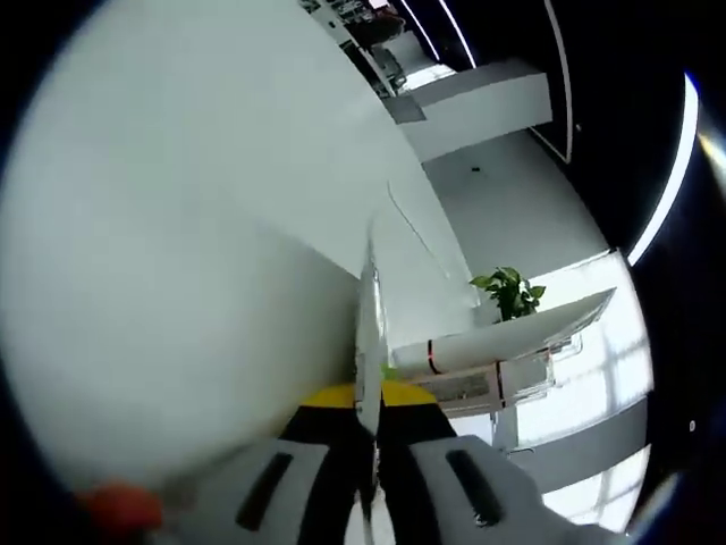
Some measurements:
Compute the depth of pixel (547, 220) in camera coordinates. Tell me briefly. 221 centimetres from the camera.
Give the depth of the small green leafy plant seen at (511, 293) relative to the camera. Tell me briefly. Somewhere near 90 centimetres.
At what distance from the camera does pixel (484, 427) appear? Tell me briefly. Somewhere near 59 centimetres.
From the camera's point of view, which is nearer: pixel (453, 112) or pixel (541, 148)? Tell me briefly. Pixel (453, 112) is nearer the lens.
Can you tell how far pixel (438, 323) is from the camera? Tell me briefly. I'd estimate 36 centimetres.
Could you estimate how far pixel (498, 243) is from the camera? Tell me briefly. Roughly 245 centimetres.
Depth to pixel (340, 153), please. Tell me briefly. 23 centimetres from the camera.
Work out how far the small green leafy plant seen at (511, 293) is from pixel (498, 243). Tell me briefly. 184 centimetres
